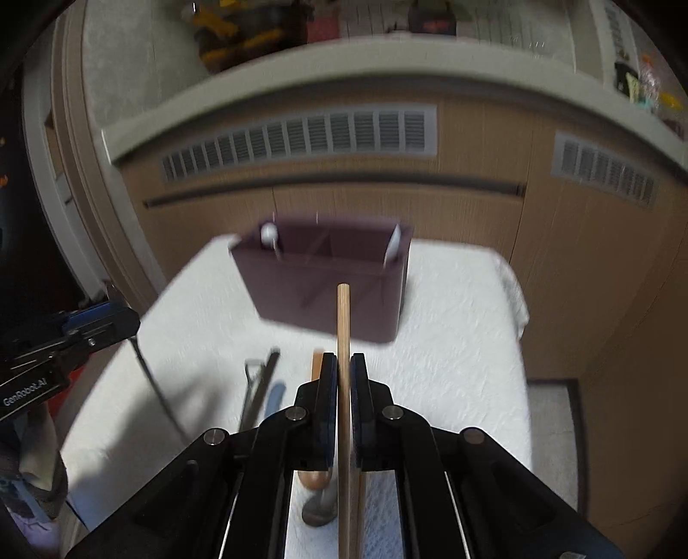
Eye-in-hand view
1. Which is nearer to the camera, would you say: the centre-frame purple divided plastic caddy seen at <327, 293> or point <473, 274>?
centre-frame purple divided plastic caddy seen at <327, 293>
2. whats closer to the camera the pale wooden chopstick seen at <343, 327> or the desk seen at <452, 366>
pale wooden chopstick
3. Need depth of the cabinet seen at <473, 224> from the camera. (Unit: millimetres)
393
4. Work out how far point <249, 447> is from the camera's viewpoint. (Unit: millimetres)
67
5. Which is nearer to the camera, would you say: point <367, 214> or point <252, 489>?
point <252, 489>
6. What's the distance between the pale wooden chopstick seen at <343, 327> and the desk seen at <452, 366>? (Unit: millimetres)
181
